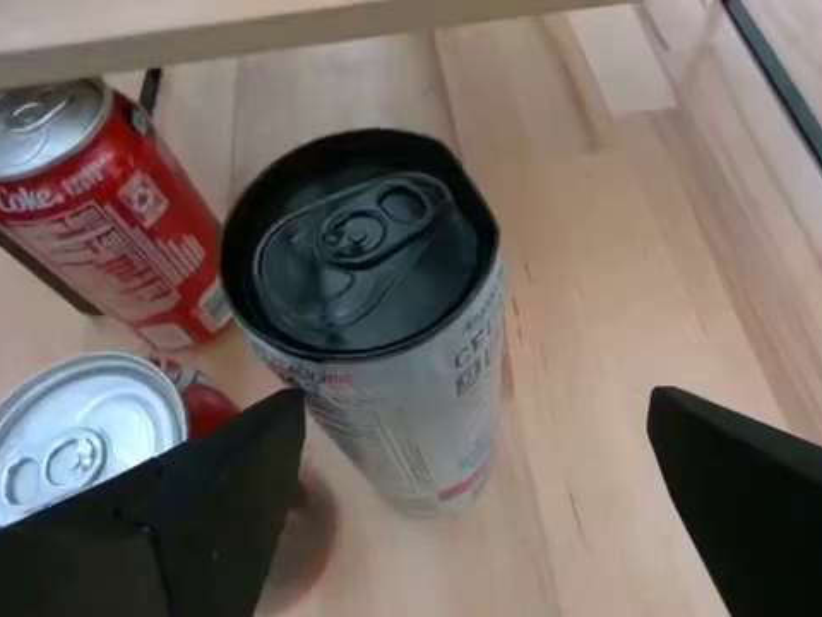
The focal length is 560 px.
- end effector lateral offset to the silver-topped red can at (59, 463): Left by 93 mm
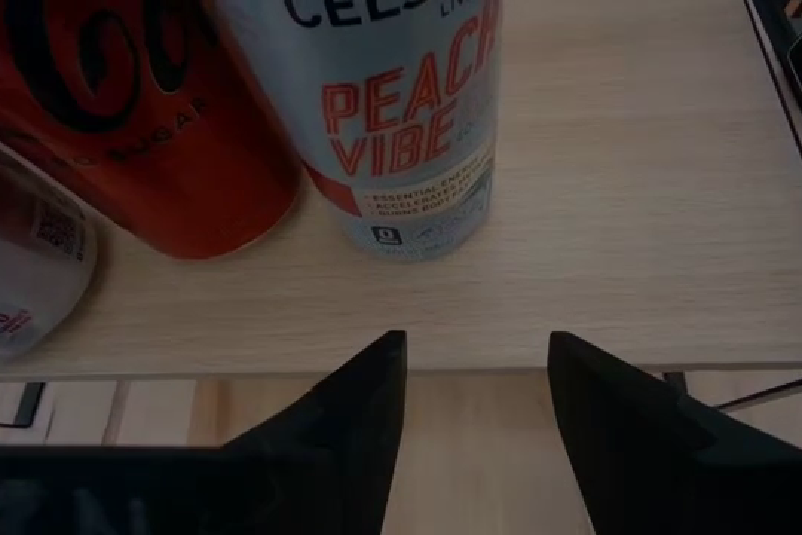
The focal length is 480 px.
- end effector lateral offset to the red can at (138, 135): Left by 81 mm
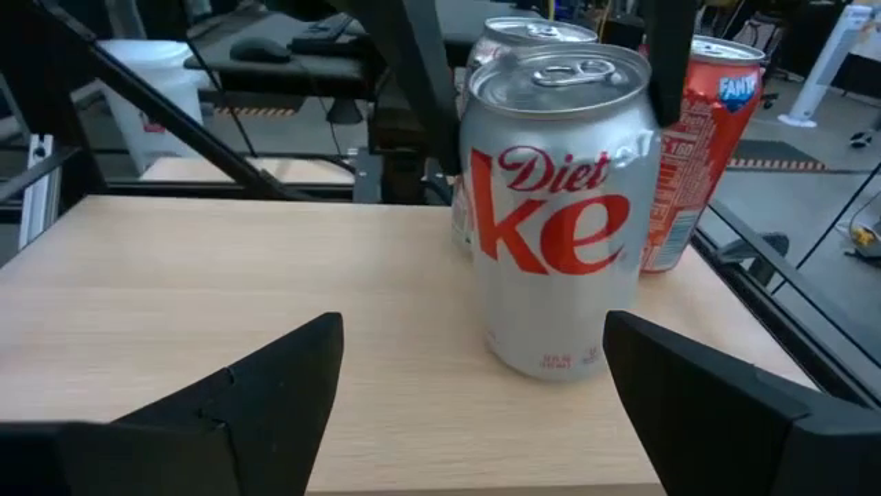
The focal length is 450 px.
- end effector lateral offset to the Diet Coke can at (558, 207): Right by 25 mm
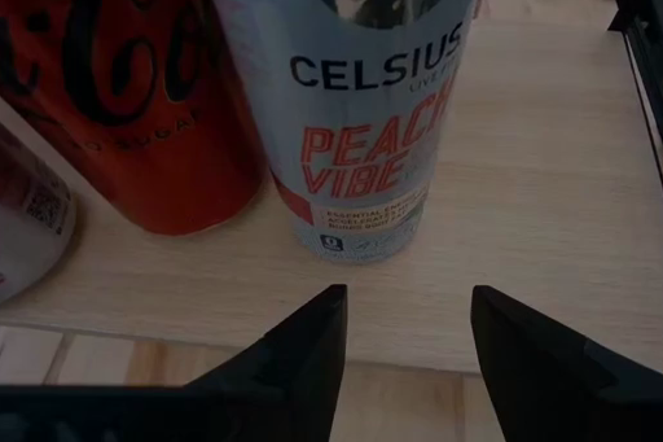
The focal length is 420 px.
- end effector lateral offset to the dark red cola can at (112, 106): Left by 78 mm
